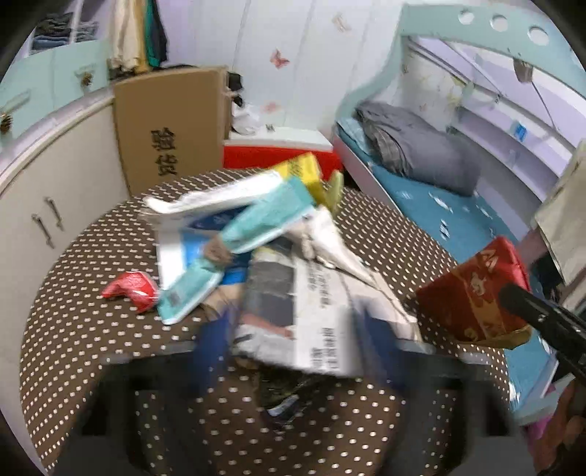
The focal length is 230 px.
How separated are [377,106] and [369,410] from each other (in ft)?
5.44

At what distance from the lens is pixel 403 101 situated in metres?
1.38

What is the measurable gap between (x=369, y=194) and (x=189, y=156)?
35.97 inches

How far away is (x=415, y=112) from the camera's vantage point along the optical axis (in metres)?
1.45

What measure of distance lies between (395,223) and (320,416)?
0.866 feet

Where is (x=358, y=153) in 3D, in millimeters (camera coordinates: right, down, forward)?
(391, -562, 1266)

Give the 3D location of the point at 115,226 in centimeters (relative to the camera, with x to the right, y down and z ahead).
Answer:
(-21.3, -2.2, 20.6)

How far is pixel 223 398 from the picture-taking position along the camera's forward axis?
0.12 metres

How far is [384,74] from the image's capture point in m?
1.20

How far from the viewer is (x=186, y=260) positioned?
0.592 feet

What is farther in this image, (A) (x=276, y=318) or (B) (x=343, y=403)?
(B) (x=343, y=403)

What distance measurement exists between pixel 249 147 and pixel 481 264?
1.26 m

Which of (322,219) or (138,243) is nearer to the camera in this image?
(322,219)

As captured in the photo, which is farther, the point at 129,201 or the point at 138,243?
the point at 129,201

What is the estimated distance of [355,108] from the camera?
4.554 ft

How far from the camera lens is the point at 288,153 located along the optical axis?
4.120ft

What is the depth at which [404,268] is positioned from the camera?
0.801ft

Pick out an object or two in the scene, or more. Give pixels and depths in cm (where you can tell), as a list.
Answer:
- worktop (92,329)
- folded newspaper (311,315): 11.9 cm
